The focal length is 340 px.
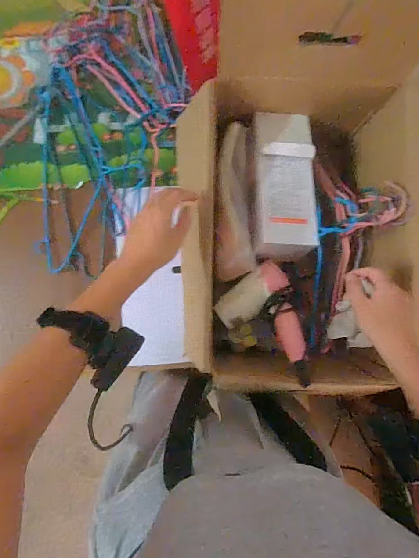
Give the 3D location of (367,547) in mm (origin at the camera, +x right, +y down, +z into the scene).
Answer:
(95, 161, 202)

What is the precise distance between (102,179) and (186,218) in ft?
1.230

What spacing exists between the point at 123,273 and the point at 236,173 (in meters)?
0.279

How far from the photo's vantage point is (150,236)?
1.306 ft

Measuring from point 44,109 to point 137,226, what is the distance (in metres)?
0.515

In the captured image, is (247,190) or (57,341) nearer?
(57,341)

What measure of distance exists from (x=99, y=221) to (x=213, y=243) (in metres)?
0.298

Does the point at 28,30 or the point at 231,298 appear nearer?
the point at 231,298

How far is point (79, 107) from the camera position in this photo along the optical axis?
2.372 ft

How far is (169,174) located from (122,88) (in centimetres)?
20.8

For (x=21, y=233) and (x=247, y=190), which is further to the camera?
(x=21, y=233)

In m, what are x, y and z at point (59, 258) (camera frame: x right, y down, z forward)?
(-0.325, -0.045, 0.728)

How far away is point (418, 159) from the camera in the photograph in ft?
2.077

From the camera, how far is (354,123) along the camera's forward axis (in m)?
0.571

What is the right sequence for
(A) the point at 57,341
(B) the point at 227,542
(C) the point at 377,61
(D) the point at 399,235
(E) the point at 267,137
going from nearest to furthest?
1. (B) the point at 227,542
2. (A) the point at 57,341
3. (C) the point at 377,61
4. (E) the point at 267,137
5. (D) the point at 399,235

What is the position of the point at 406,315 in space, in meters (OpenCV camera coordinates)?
(0.229, 0.042, 0.390)

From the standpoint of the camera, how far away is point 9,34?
731 millimetres

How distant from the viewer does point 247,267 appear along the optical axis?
576 mm

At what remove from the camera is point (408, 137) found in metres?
0.641

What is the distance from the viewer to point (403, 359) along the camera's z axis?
379 mm

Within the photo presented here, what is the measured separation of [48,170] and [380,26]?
2.159 feet

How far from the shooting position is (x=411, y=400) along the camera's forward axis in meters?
0.368

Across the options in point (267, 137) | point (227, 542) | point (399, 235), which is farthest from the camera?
point (399, 235)
